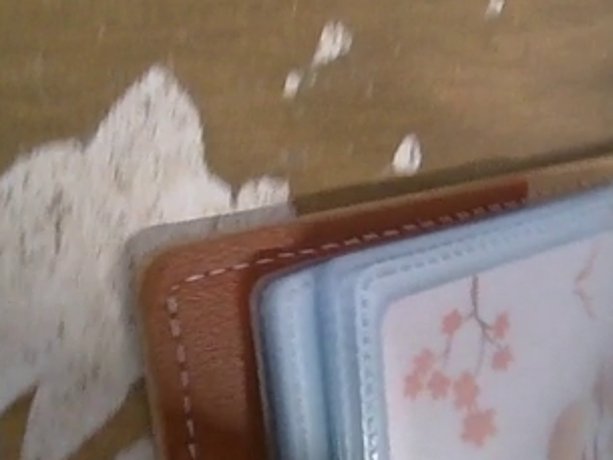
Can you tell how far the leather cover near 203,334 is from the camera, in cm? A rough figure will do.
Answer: Its depth is about 9 cm.
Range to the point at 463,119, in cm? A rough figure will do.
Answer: Maybe 11 cm.
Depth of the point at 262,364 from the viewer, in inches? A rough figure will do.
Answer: About 4 in.
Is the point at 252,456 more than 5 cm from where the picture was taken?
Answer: yes
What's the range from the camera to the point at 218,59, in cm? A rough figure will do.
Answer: Maybe 9 cm.
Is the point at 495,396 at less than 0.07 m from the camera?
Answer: no
